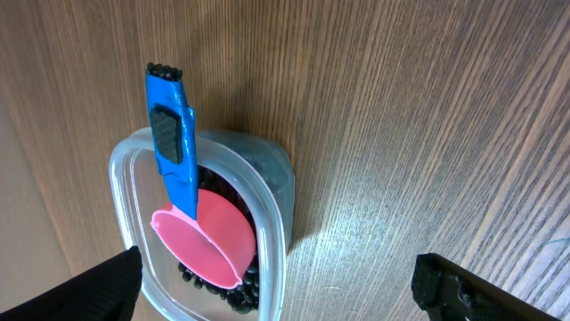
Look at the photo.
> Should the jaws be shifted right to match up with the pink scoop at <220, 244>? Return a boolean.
false
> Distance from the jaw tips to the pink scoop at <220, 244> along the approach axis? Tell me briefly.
Around 6.1 cm forward.
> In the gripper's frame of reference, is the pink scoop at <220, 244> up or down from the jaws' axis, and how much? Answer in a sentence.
It's 4.5 cm down in the gripper's frame.
